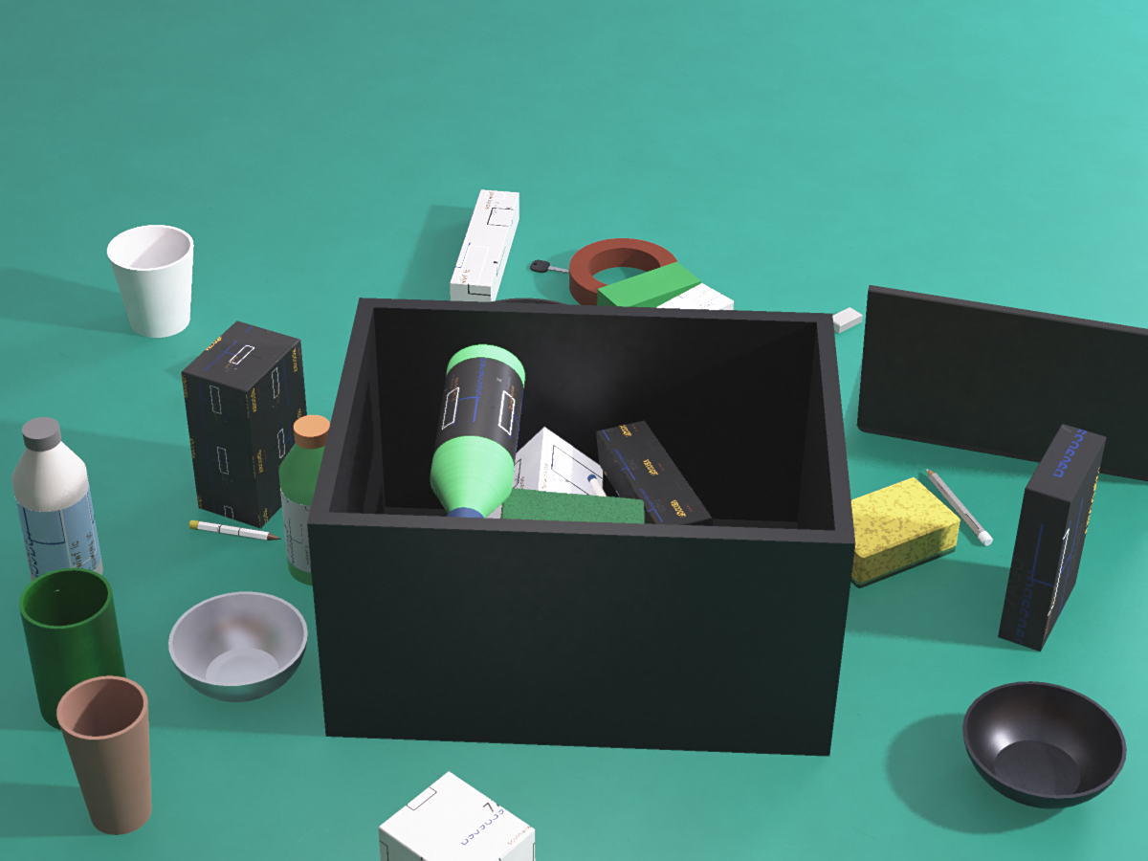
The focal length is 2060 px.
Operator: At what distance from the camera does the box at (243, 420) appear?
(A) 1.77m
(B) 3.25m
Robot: A
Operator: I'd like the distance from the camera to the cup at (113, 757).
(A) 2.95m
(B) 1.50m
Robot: B
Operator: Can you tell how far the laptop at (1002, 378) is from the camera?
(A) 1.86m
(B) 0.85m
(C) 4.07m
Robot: A
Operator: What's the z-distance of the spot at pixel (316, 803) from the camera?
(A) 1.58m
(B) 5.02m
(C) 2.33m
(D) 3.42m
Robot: A
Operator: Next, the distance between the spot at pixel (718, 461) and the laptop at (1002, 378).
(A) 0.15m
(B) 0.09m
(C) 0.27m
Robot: C
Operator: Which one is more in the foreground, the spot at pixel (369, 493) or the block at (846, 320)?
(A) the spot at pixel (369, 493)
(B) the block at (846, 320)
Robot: A
